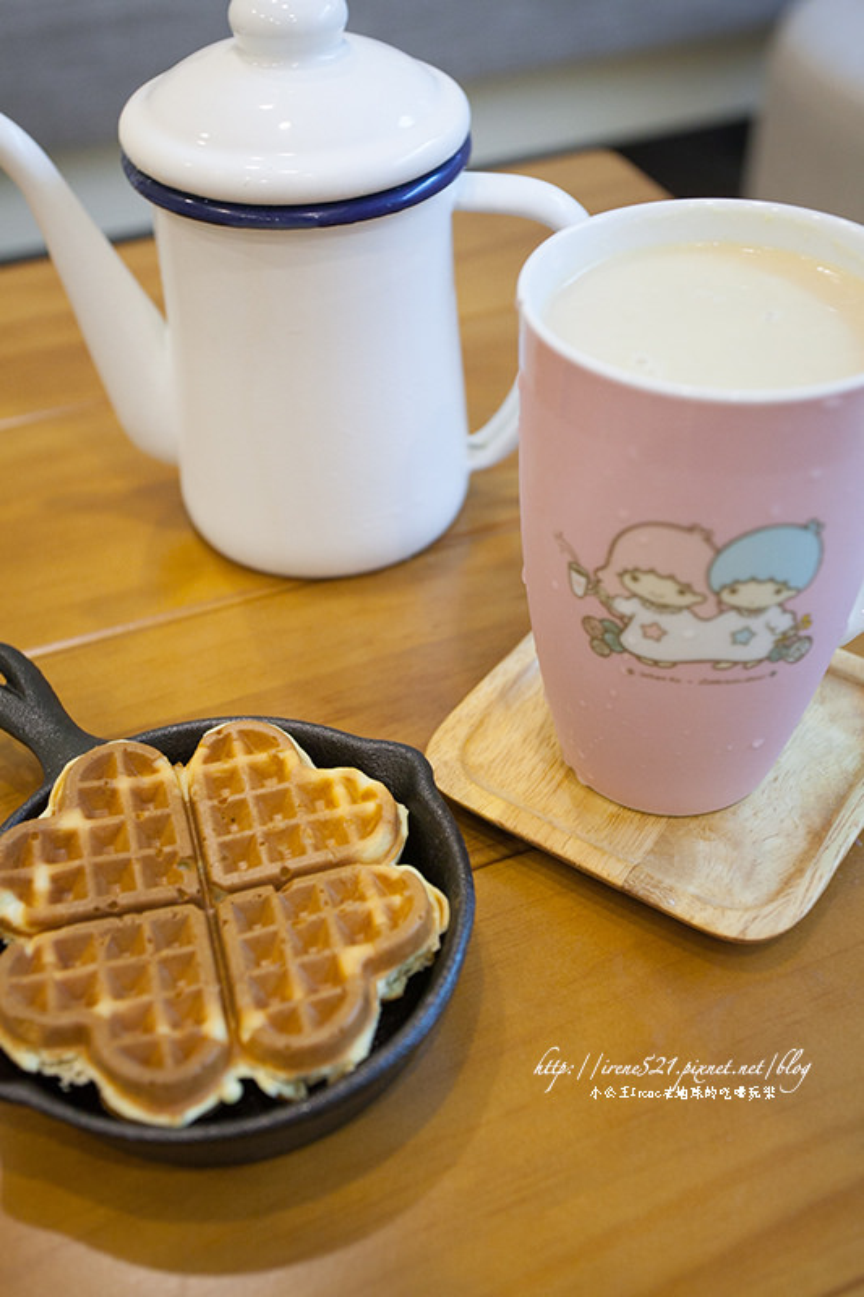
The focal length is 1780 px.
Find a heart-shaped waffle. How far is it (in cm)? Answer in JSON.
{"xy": [282, 809], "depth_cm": 46.4}
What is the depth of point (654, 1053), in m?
0.440
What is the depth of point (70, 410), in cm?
65.9
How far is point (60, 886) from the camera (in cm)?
44.3
